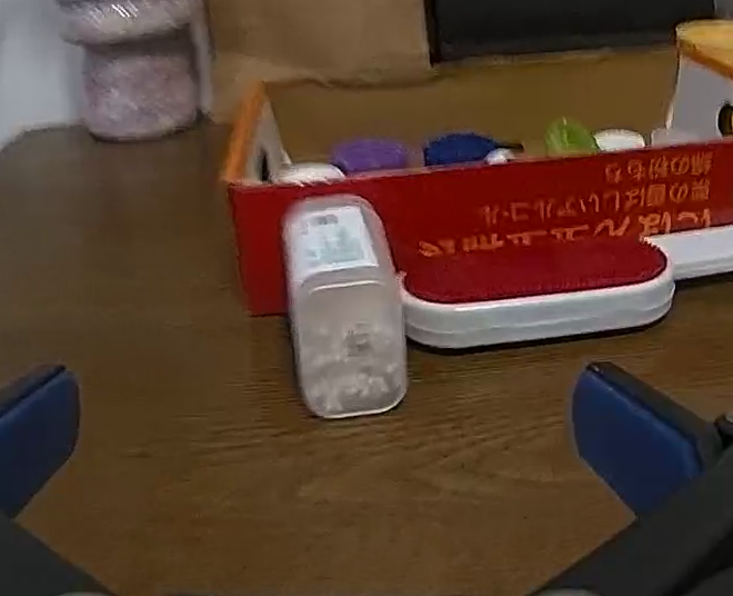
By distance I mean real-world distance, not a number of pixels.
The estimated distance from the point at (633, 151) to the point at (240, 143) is 20.8 cm.
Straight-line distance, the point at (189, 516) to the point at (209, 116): 55.5 cm.
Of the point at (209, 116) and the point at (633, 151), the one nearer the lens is the point at (633, 151).
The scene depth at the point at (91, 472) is 31.5 cm.
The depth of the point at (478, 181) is 38.7 cm.
